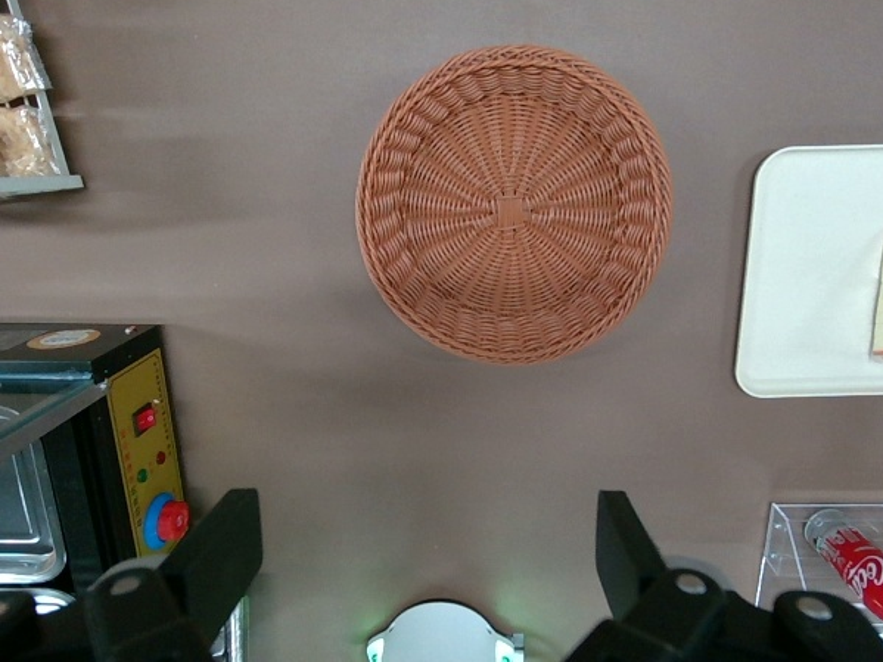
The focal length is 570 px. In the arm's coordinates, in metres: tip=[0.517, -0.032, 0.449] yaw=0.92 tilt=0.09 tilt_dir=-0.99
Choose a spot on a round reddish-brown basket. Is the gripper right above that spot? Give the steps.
Round reddish-brown basket: at (516, 186)
Spot straight below the gripper: (473, 262)
Gap right in the picture ≈ 0.044 m
Gap up in the picture ≈ 0.075 m
Picture right, in the arm's axes = (cos(yaw), sin(yaw)) = (cos(0.92), sin(0.92)) = (0.606, 0.796)
Picture up, in the arm's axes = (-sin(yaw), cos(yaw)) = (-0.796, 0.606)
Move = gap right * picture right + gap up * picture up = 0.044 * (0.606, 0.796) + 0.075 * (-0.796, 0.606) = (-0.033, 0.080) m
New position = tip + move = (0.517, -0.032) + (-0.033, 0.080) = (0.484, 0.048) m
Distance to move = sqrt((-0.033)^2 + 0.080^2) = 0.087 m
Lined up (within 0.02 m)? 0.087 >= 0.02, so no
